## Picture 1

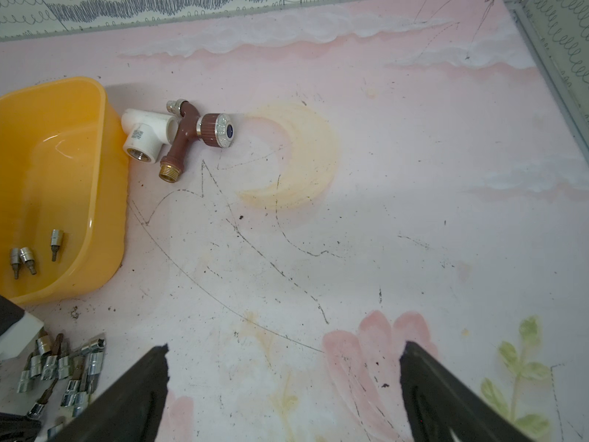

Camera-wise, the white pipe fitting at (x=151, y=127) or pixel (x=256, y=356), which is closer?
pixel (x=256, y=356)

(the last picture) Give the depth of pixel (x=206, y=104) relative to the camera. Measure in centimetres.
34.3

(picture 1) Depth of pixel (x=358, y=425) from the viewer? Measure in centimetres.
22.0

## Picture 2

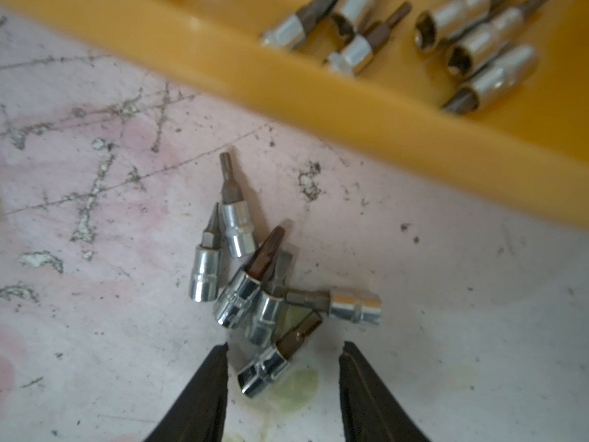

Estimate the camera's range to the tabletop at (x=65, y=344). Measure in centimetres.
10.0

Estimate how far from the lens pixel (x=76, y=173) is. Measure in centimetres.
8.9

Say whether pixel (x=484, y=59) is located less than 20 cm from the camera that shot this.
yes

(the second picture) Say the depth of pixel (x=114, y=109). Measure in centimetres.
8.6

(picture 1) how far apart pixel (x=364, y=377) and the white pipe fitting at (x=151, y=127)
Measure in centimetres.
34.4

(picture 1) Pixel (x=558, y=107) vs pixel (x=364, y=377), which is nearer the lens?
pixel (x=364, y=377)

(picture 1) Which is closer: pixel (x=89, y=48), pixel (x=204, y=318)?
pixel (x=204, y=318)

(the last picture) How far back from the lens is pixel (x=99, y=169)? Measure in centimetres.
8.9

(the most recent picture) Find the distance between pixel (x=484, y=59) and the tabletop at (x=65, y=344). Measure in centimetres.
18.1

